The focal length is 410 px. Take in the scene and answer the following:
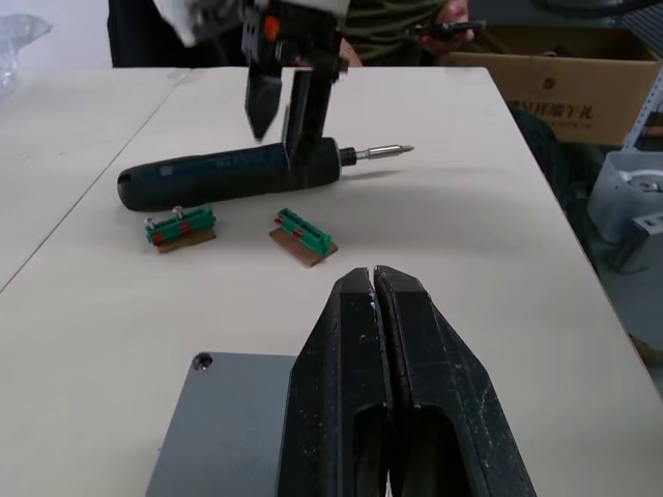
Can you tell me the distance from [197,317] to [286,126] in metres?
0.141

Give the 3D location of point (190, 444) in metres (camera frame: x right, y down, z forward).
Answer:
(-0.051, 0.068, 0.140)

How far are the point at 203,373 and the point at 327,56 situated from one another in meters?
0.190

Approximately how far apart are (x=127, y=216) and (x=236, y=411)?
22.6cm

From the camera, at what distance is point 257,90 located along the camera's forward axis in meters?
0.270

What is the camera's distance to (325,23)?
22.8 cm

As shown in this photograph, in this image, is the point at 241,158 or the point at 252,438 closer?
the point at 252,438

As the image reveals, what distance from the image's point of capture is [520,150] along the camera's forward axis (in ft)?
1.257

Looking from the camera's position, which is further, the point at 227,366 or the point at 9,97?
the point at 9,97

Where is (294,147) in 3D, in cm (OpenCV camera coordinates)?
(-2.8, -7.2, 28.5)

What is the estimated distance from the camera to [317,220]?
1.020ft

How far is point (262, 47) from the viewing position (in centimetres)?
23.3

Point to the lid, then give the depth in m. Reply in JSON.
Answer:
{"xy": [223, 425], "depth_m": 0.144}

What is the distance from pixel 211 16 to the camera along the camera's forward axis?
0.238 metres

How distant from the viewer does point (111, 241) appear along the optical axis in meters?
0.294

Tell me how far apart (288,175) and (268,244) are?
0.204 ft

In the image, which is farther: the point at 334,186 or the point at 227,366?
the point at 334,186

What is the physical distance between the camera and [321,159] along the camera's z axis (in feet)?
1.048
